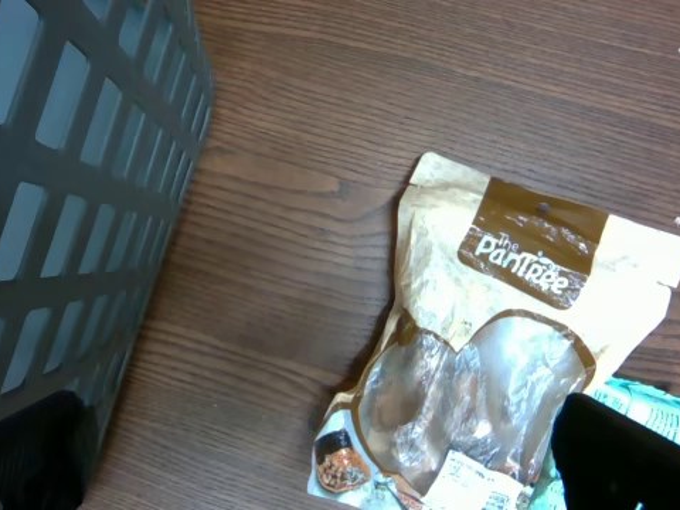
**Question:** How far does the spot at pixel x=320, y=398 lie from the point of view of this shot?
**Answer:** Relative to the camera, the spot at pixel x=320, y=398 sits at a depth of 11.7 inches.

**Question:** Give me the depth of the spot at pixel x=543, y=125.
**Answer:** Measured from the camera, the spot at pixel x=543, y=125 is 12.1 inches away.

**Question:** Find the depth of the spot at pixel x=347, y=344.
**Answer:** Along the camera's viewing axis, the spot at pixel x=347, y=344 is 11.8 inches out.

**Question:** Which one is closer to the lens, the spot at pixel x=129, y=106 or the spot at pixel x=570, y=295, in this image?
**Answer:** Weighing the spot at pixel x=129, y=106 against the spot at pixel x=570, y=295 for camera distance, the nearer is the spot at pixel x=129, y=106.

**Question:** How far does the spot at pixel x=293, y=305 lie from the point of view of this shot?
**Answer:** The estimated depth of the spot at pixel x=293, y=305 from the camera is 11.8 inches.

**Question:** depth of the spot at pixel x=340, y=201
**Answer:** The camera sees the spot at pixel x=340, y=201 at a depth of 11.9 inches.

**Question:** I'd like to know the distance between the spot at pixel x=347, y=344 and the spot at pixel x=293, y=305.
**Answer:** The spot at pixel x=347, y=344 and the spot at pixel x=293, y=305 are 1.7 inches apart.

